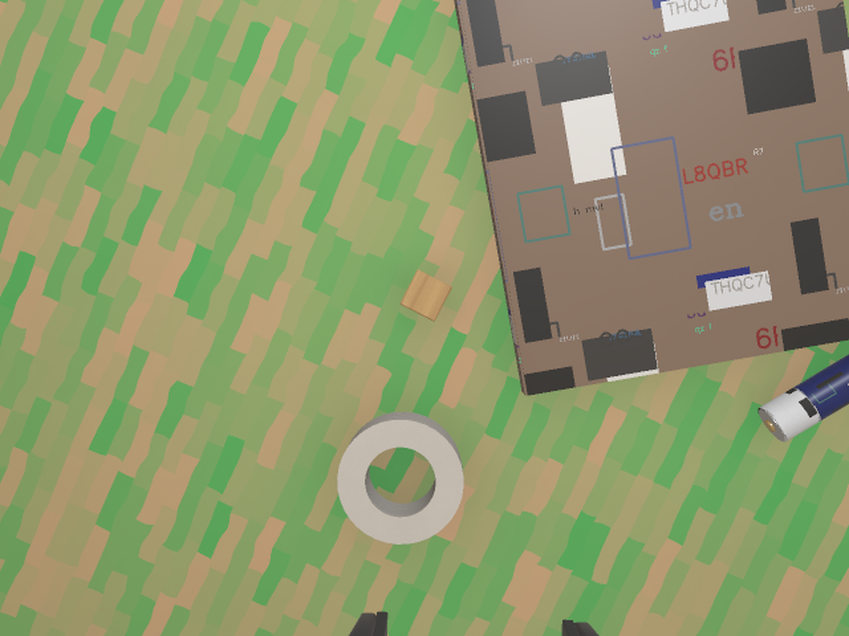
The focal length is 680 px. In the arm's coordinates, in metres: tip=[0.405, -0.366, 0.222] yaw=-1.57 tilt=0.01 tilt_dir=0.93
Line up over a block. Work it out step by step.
Block: at (426, 296)
Spot straight below the gripper: (451, 418)
Offset right in the picture ≈ -0.014 m
Offset up in the picture ≈ 0.059 m
Picture right, in the arm's axes = (cos(yaw), sin(yaw)) = (cos(-1.57), sin(-1.57)) = (0.001, -1.000)
Picture up, in the arm's axes = (-sin(yaw), cos(yaw)) = (1.000, 0.001)
Move = offset right * picture right + offset up * picture up = -0.014 * (0.001, -1.000) + 0.059 * (1.000, 0.001) = (0.059, 0.014) m
New position = tip + move = (0.405, -0.366) + (0.059, 0.014) = (0.464, -0.352) m
Length of the move = sqrt(0.059^2 + 0.014^2) = 0.061 m
Lined up before moving (within 0.02 m)? 0.061 >= 0.02, so no
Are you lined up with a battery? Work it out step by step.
Battery: at (808, 402)
Spot straight below the gripper: (451, 418)
Offset right in the picture ≈ 0.158 m
Offset up in the picture ≈ 0.018 m
Picture right, in the arm's axes = (cos(yaw), sin(yaw)) = (cos(-1.57), sin(-1.57)) = (0.001, -1.000)
Picture up, in the arm's axes = (-sin(yaw), cos(yaw)) = (1.000, 0.001)
Move = offset right * picture right + offset up * picture up = 0.158 * (0.001, -1.000) + 0.018 * (1.000, 0.001) = (0.018, -0.158) m
New position = tip + move = (0.405, -0.366) + (0.018, -0.158) = (0.423, -0.524) m
Length of the move = sqrt(0.018^2 + (-0.158)^2) = 0.159 m
Lined up (within 0.02 m)? 0.159 >= 0.02, so no
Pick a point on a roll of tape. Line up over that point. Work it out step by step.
Roll of tape: at (384, 510)
Spot straight below the gripper: (451, 418)
Offset right in the picture ≈ -0.030 m
Offset up in the picture ≈ -0.040 m
Picture right, in the arm's axes = (cos(yaw), sin(yaw)) = (cos(-1.57), sin(-1.57)) = (0.001, -1.000)
Picture up, in the arm's axes = (-sin(yaw), cos(yaw)) = (1.000, 0.001)
Move = offset right * picture right + offset up * picture up = -0.030 * (0.001, -1.000) + (-0.040) * (1.000, 0.001) = (-0.040, 0.030) m
New position = tip + move = (0.405, -0.366) + (-0.040, 0.030) = (0.365, -0.336) m
Length of the move = sqrt((-0.040)^2 + 0.030^2) = 0.050 m
Lined up before moving (within 0.02 m)? 0.050 >= 0.02, so no
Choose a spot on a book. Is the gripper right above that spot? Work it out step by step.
Book: at (662, 179)
Spot straight below the gripper: (451, 418)
Offset right in the picture ≈ 0.089 m
Offset up in the picture ≈ 0.114 m
Picture right, in the arm's axes = (cos(yaw), sin(yaw)) = (cos(-1.57), sin(-1.57)) = (0.001, -1.000)
Picture up, in the arm's axes = (-sin(yaw), cos(yaw)) = (1.000, 0.001)
Move = offset right * picture right + offset up * picture up = 0.089 * (0.001, -1.000) + 0.114 * (1.000, 0.001) = (0.114, -0.089) m
New position = tip + move = (0.405, -0.366) + (0.114, -0.089) = (0.519, -0.455) m
Length of the move = sqrt(0.114^2 + (-0.089)^2) = 0.145 m
Lined up (within 0.02 m)? 0.145 >= 0.02, so no
